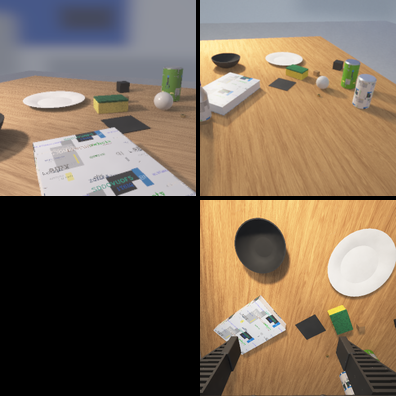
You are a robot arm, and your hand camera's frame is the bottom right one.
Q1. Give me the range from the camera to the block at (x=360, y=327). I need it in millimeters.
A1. 496 mm.

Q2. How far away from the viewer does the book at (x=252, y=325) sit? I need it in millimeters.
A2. 459 mm.

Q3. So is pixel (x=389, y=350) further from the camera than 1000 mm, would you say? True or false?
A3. False.

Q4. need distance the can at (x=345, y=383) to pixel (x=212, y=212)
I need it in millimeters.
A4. 823 mm.

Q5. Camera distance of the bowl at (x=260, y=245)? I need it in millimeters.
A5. 376 mm.

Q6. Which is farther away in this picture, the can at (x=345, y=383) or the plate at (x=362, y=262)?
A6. The can.

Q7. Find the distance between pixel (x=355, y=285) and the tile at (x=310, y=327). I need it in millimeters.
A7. 231 mm.

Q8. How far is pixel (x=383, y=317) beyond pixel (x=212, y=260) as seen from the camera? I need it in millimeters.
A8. 119 mm.

